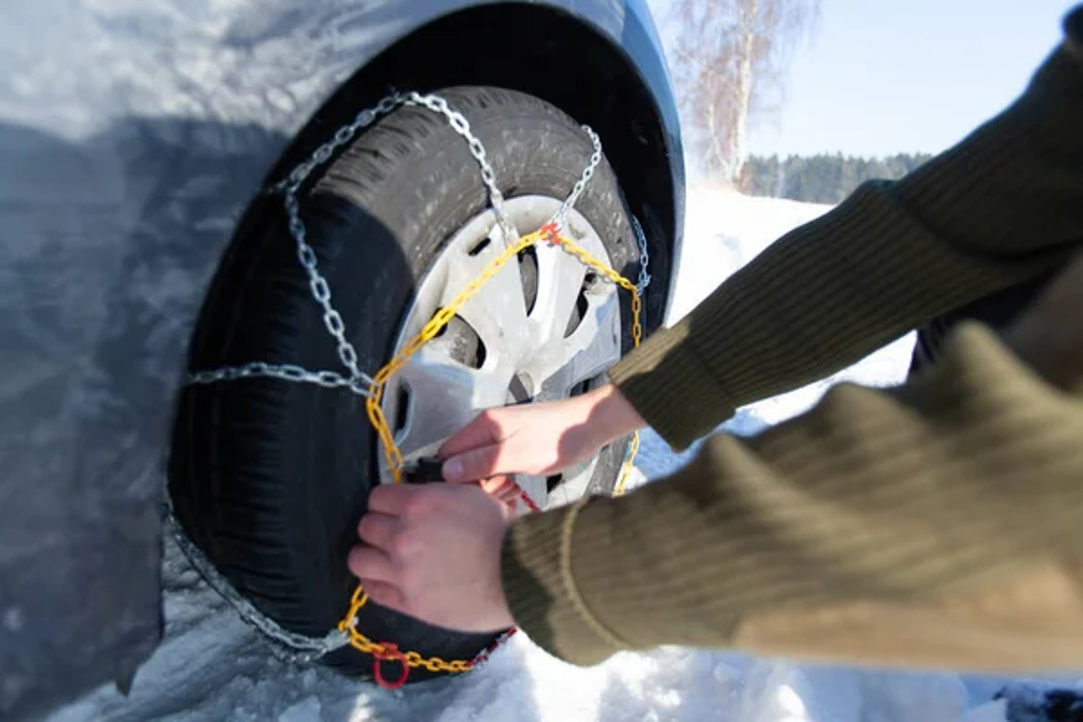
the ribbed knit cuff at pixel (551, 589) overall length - 0.12 m
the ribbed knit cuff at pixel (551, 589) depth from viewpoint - 1.01 m
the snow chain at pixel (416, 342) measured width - 0.52 m
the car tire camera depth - 1.23 m
